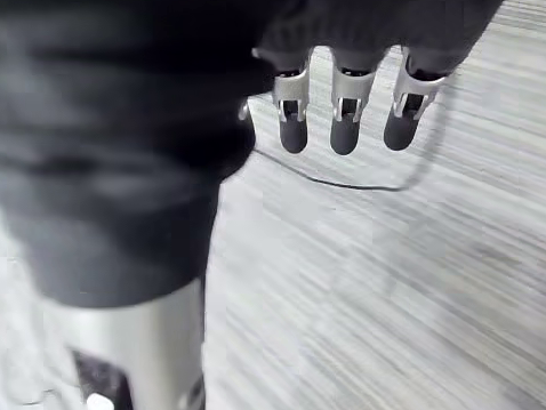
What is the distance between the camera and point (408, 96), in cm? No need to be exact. 14
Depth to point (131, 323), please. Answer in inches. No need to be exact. 3
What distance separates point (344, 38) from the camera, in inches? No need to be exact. 3
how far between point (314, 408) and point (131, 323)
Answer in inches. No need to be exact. 28
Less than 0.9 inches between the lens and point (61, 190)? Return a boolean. false
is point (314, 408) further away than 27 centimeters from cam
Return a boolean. true
